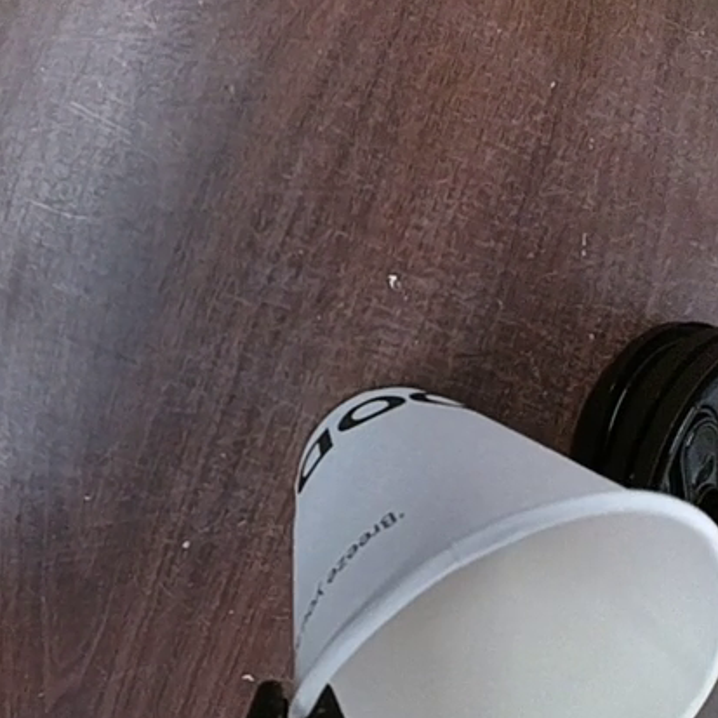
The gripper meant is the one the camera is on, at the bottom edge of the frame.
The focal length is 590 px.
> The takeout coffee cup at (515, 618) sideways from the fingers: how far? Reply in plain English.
5.5cm right.
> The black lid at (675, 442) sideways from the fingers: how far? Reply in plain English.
10.8cm right.
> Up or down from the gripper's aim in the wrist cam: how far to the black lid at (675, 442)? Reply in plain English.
Moving 1.9cm up aligns it.
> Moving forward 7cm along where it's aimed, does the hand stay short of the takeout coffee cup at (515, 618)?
Nope.
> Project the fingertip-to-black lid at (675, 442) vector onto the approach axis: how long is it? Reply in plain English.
Something like 6.1cm.
